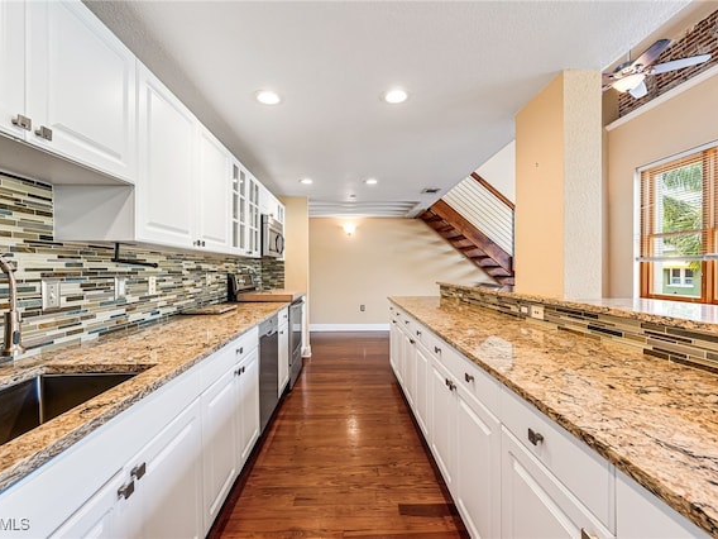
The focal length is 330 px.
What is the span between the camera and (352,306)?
666 cm

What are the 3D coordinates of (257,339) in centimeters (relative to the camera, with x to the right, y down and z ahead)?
(-66, 45, 212)

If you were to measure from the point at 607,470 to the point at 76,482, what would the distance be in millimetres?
1098

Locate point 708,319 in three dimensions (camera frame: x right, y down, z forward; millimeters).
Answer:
(1118, 161, 1113)

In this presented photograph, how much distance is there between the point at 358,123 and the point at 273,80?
2.51 ft

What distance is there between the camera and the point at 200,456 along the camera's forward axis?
1306mm

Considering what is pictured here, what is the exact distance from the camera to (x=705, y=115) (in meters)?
3.58

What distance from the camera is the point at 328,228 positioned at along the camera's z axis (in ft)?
21.9

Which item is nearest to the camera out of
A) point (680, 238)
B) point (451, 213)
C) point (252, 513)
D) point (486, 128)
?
point (252, 513)

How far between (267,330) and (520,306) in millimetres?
1696

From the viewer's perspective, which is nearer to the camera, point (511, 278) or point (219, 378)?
point (219, 378)

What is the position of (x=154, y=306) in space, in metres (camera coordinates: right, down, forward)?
(-1.27, 0.23, 2.01)

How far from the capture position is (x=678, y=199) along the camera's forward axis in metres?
4.08

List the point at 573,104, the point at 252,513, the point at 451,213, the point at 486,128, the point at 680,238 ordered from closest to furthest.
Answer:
the point at 252,513, the point at 573,104, the point at 486,128, the point at 680,238, the point at 451,213

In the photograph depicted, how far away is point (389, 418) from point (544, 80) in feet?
8.37

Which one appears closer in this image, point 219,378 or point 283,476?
point 219,378

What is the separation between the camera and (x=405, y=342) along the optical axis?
2.91 m

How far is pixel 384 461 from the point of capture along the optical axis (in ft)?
6.87

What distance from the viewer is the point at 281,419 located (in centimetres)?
265

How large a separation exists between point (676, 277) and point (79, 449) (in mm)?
5590

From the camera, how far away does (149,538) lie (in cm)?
95

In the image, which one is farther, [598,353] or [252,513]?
[252,513]

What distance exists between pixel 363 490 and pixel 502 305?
146 cm
